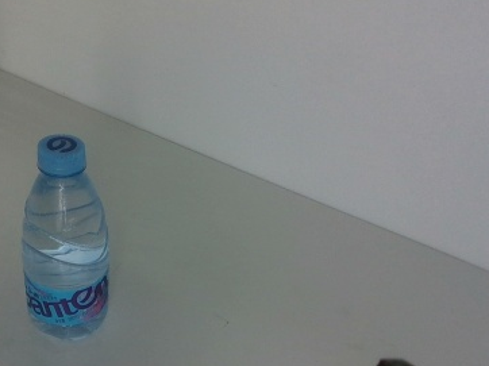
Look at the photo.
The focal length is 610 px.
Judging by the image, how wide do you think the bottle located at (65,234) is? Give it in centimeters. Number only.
5.8

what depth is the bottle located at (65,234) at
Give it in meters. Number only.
0.409

